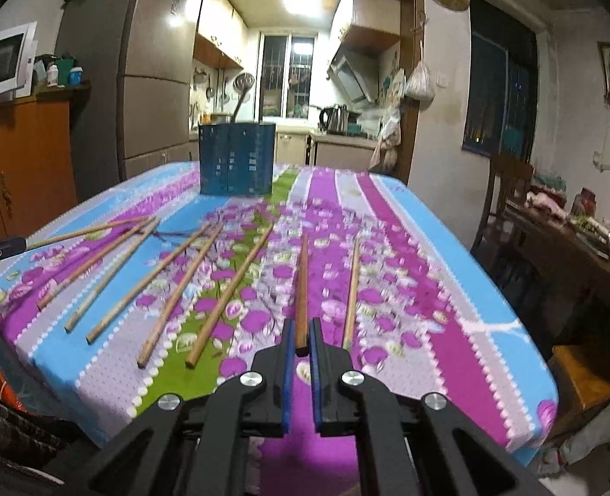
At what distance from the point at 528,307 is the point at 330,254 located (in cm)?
165.9

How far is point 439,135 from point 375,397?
1.75 m

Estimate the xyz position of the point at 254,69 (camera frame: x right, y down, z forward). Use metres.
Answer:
(-0.685, -2.477, 3.013)

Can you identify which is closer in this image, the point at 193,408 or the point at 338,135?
the point at 193,408

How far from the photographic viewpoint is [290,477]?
98 mm

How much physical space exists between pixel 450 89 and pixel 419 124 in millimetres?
354

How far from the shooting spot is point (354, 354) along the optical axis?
181mm

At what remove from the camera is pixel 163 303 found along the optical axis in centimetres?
20.9

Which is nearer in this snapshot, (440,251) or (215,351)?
(215,351)

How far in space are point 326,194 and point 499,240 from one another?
1707 millimetres

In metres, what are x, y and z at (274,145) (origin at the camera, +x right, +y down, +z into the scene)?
(-0.056, -0.188, 0.459)

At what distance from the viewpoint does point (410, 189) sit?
1557 millimetres

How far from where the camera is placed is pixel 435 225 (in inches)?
17.44

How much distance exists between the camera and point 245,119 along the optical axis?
10.829 ft

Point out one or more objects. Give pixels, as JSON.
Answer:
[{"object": "wooden chair", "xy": [504, 199]}, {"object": "cluttered side table", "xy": [581, 237]}]

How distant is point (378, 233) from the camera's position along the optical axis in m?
0.38

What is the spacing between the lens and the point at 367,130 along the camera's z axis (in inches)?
92.39

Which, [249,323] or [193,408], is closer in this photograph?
[193,408]
